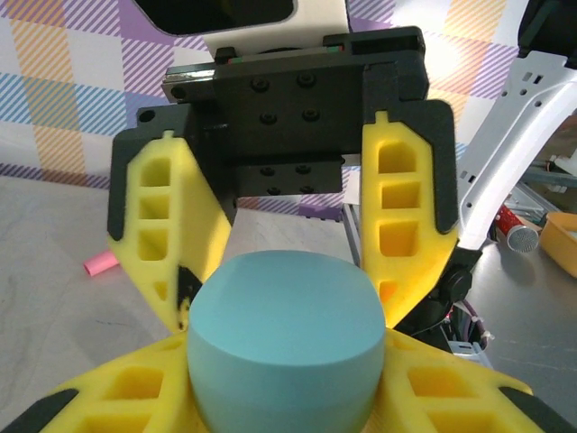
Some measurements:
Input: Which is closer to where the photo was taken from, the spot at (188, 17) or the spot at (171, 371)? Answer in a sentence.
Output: The closer one is the spot at (171, 371).
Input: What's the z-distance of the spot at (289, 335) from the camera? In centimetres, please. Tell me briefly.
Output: Around 6.2 centimeters.
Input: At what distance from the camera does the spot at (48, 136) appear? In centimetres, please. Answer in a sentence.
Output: The depth is 67.2 centimeters.
